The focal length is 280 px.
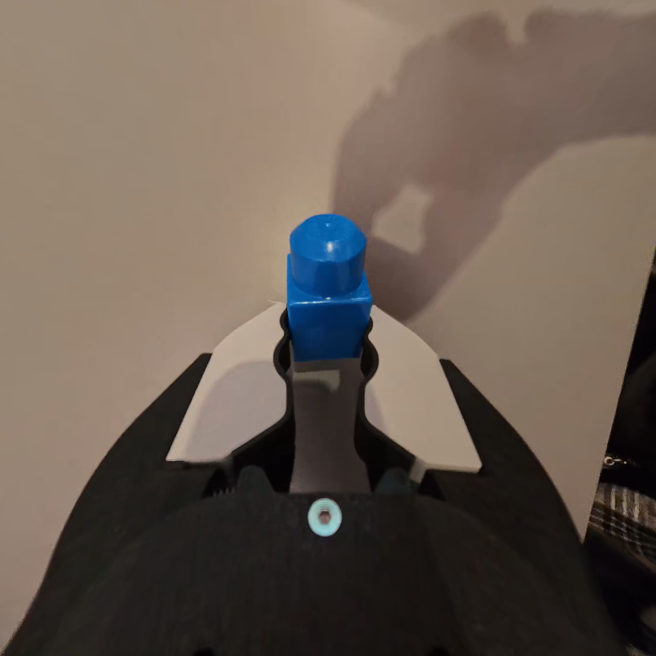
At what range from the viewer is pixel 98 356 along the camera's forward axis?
154 millimetres

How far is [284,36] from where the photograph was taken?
164 millimetres

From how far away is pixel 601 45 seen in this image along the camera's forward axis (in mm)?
185

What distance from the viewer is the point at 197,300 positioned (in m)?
0.160

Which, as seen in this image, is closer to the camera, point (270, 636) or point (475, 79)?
point (270, 636)

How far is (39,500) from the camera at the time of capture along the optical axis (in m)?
0.151

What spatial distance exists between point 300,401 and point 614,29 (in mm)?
325

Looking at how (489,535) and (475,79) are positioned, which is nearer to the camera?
(489,535)

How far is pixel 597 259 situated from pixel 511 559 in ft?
0.732

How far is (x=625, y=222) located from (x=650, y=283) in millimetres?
141

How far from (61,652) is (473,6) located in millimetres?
312

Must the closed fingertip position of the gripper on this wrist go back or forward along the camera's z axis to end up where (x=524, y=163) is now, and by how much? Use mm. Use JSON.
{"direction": "forward", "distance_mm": 36}

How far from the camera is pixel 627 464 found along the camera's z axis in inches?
8.69

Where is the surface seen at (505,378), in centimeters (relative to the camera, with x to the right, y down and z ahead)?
(11.6, 3.3, 17.9)

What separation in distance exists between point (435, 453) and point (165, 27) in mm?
250

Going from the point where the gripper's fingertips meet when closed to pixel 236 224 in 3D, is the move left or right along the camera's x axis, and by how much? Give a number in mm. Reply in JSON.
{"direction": "left", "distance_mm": 53}

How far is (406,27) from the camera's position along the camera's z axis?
0.172m

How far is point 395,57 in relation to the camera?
0.171 m

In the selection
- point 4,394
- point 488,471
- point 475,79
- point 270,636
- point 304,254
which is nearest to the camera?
point 270,636

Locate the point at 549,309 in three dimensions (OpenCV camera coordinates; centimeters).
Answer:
(14.7, -1.2, 18.2)

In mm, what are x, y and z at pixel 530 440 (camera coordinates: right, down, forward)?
(134, 74, 181)

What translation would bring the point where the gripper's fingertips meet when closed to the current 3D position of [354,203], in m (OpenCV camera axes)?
(0.017, -0.067, 0.025)

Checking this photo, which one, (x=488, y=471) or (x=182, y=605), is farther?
(x=488, y=471)

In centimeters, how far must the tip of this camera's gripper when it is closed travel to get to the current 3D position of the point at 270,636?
11.8

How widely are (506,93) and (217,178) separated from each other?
19.3cm

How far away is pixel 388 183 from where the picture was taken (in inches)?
6.74

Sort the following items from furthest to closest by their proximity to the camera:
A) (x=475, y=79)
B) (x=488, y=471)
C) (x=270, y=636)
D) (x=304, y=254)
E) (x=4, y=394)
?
(x=475, y=79), (x=4, y=394), (x=304, y=254), (x=488, y=471), (x=270, y=636)
